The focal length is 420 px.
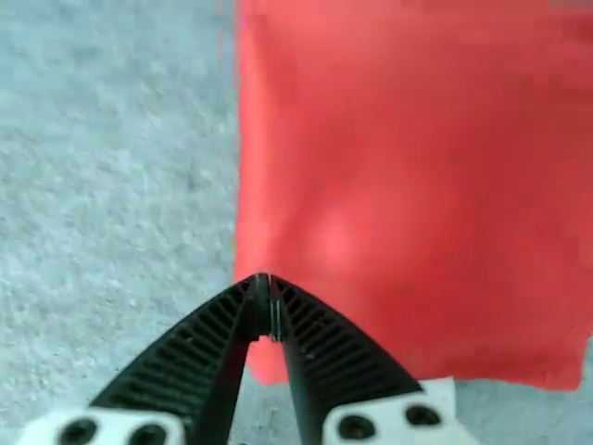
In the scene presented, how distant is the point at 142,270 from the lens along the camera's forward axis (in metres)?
0.202

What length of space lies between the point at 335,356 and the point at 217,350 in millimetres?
26

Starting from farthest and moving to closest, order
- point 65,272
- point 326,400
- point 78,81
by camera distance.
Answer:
point 65,272 > point 78,81 > point 326,400

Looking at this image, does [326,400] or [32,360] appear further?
[32,360]

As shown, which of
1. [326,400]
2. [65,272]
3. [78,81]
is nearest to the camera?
[326,400]

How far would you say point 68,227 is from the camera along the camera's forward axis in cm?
19.2

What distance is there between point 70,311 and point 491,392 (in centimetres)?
22.4

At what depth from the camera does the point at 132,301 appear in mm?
211

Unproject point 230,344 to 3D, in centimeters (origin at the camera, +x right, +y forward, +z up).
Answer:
(-1.3, 9.9, -3.0)

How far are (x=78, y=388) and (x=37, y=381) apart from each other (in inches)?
0.90

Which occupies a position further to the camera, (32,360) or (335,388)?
(32,360)

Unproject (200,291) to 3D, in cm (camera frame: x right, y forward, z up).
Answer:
(-4.2, 20.8, -3.7)

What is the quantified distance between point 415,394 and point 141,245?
5.85 inches

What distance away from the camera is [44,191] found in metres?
0.183

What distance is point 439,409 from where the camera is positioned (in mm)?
76

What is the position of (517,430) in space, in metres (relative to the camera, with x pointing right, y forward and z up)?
(0.132, 0.241, -0.122)

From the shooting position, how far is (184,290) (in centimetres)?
20.7

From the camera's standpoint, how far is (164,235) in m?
0.193

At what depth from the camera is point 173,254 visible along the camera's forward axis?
0.198m

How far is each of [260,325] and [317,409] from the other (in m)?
0.042

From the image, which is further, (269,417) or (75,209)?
(269,417)

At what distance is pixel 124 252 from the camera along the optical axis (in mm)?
198
